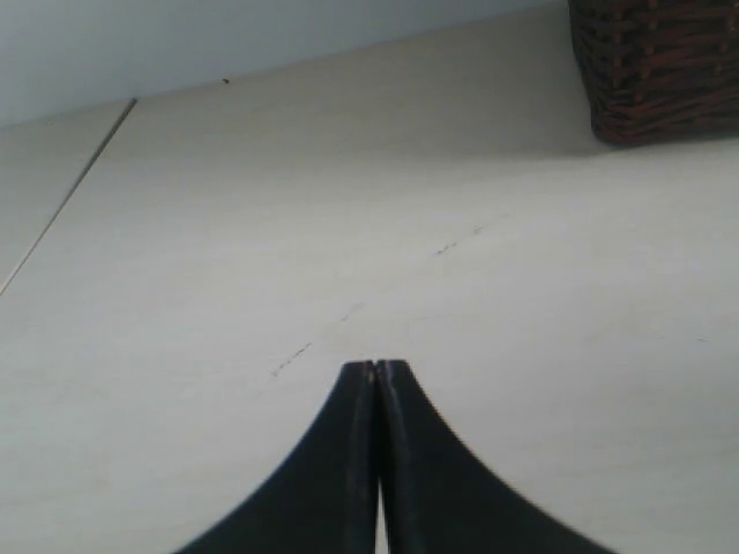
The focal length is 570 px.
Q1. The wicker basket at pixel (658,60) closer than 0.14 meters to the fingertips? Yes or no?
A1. no

